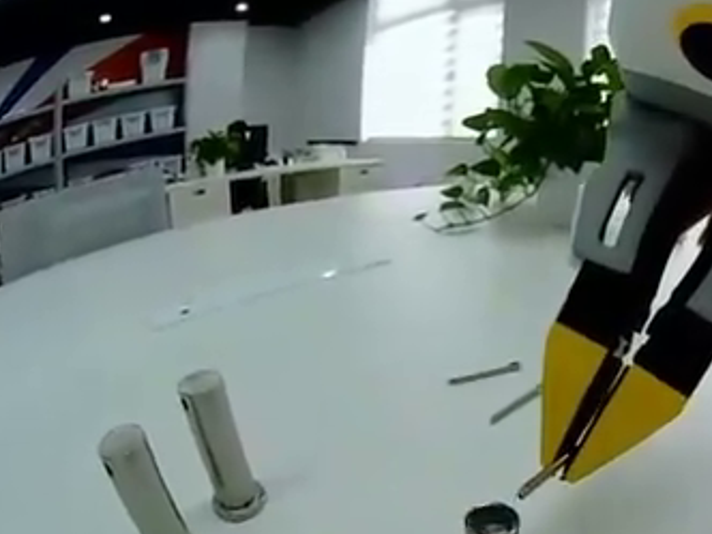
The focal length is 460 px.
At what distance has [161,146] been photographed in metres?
4.886

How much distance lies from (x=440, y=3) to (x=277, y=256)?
11.951 ft

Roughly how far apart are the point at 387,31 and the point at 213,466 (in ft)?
14.906

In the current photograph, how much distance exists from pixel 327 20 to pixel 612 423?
5.673 meters

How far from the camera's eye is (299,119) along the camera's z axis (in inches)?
219.44

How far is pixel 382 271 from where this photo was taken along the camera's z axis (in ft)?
1.701

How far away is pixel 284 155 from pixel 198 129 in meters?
1.798

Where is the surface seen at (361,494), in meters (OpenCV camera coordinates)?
(-0.001, 0.100, 0.184)

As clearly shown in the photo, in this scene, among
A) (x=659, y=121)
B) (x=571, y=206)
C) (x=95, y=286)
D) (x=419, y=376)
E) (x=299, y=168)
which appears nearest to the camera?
(x=659, y=121)

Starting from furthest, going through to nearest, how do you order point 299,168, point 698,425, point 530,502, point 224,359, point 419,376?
point 299,168 > point 224,359 > point 419,376 > point 698,425 > point 530,502

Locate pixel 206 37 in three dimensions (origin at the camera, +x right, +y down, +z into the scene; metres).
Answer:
(-2.001, -2.867, 4.935)

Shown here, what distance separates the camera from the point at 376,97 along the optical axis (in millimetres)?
4259

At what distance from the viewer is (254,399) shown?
0.272 m

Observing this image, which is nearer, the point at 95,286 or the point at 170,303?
the point at 170,303

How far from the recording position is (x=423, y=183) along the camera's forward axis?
3.726 m

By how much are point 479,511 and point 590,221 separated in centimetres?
9.2

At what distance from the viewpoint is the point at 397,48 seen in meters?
3.916

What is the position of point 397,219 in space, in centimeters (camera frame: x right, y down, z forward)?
(7.6, -8.8, 84.6)

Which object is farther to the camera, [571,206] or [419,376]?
[571,206]

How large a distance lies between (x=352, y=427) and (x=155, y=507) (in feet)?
0.408

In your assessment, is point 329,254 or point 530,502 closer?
point 530,502

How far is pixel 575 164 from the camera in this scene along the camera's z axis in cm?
67.8

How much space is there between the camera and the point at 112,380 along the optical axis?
313 millimetres
